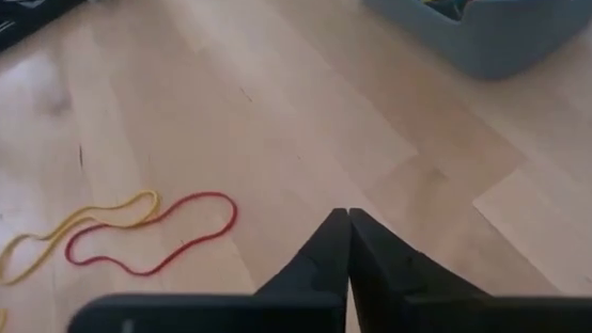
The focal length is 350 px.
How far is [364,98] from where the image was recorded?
0.883 feet

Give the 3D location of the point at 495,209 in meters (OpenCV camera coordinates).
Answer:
(0.118, 0.026, 0.197)

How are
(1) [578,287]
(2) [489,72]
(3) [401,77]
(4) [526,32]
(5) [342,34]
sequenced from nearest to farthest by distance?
(1) [578,287] < (4) [526,32] < (2) [489,72] < (3) [401,77] < (5) [342,34]

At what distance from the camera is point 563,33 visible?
8.68 inches

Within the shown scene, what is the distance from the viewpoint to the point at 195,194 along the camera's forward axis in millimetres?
272

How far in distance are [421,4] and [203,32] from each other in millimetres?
238

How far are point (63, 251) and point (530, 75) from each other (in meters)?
0.379

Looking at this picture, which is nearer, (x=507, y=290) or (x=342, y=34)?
(x=507, y=290)

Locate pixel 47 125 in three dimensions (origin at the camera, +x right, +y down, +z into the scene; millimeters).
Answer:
(-265, -44, 383)

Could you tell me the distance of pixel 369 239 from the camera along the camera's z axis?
0.083 meters

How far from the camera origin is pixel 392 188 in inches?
8.85

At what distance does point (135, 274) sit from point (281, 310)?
0.836 feet

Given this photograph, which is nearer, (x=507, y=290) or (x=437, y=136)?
(x=507, y=290)

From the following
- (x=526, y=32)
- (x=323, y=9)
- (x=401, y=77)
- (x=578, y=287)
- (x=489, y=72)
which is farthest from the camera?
(x=323, y=9)

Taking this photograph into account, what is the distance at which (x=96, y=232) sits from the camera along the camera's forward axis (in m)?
0.286

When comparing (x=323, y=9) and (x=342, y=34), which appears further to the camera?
(x=323, y=9)

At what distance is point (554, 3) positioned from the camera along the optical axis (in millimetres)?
186

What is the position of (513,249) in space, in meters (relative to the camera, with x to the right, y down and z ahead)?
(0.121, 0.046, 0.184)

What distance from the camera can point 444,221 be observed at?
204mm

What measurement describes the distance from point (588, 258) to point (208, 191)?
24.2cm

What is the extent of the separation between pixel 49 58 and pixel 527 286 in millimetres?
556

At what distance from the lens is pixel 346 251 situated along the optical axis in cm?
7.8

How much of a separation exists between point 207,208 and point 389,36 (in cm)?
20.6
